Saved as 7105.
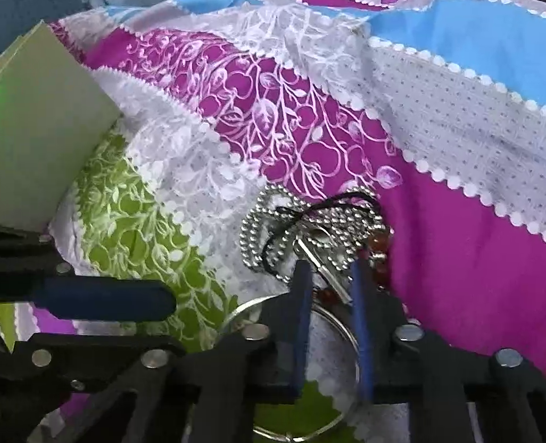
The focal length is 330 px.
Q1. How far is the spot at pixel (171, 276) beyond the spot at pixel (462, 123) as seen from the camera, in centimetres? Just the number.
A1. 3.2

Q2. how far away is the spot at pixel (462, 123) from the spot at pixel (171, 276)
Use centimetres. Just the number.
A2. 16.2

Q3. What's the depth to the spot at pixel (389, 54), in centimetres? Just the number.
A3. 15.2

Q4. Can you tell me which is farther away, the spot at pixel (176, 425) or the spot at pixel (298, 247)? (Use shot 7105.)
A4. spot at pixel (298, 247)

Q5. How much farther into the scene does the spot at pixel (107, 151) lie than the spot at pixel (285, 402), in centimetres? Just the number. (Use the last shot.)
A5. 15.8

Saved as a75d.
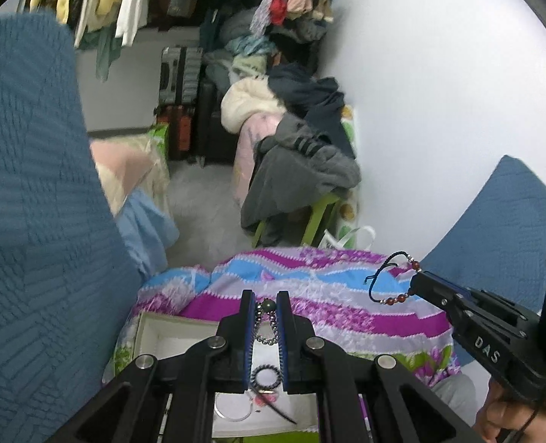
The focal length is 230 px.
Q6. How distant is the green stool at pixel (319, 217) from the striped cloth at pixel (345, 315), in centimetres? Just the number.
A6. 45.2

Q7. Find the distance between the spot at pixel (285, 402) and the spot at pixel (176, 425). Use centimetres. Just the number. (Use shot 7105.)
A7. 2.8

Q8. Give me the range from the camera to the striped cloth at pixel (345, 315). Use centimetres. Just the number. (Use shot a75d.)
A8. 48.3

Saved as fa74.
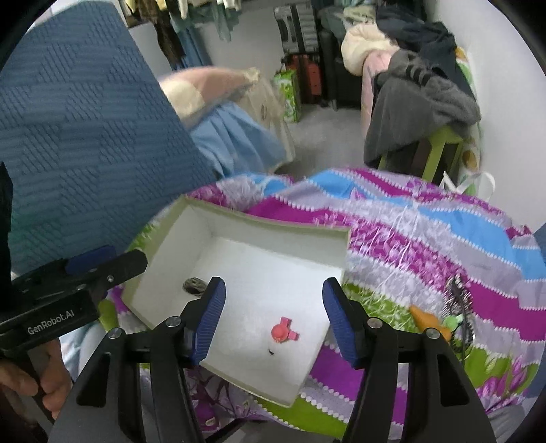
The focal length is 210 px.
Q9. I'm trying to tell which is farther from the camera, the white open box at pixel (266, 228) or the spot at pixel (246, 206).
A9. spot at pixel (246, 206)

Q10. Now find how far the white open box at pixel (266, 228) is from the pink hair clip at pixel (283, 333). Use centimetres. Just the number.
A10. 13.9

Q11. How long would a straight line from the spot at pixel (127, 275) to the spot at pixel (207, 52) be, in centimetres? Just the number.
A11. 254.9

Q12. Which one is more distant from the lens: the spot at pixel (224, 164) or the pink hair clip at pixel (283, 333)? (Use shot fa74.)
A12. spot at pixel (224, 164)

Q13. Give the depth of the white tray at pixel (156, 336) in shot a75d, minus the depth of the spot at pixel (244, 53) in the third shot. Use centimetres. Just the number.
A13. -125.5

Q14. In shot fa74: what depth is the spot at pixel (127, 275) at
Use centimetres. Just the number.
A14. 11.7

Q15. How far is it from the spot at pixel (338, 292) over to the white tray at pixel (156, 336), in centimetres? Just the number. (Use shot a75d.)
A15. 39.3

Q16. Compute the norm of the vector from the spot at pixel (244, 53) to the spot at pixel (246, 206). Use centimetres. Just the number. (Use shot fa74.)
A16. 214.8

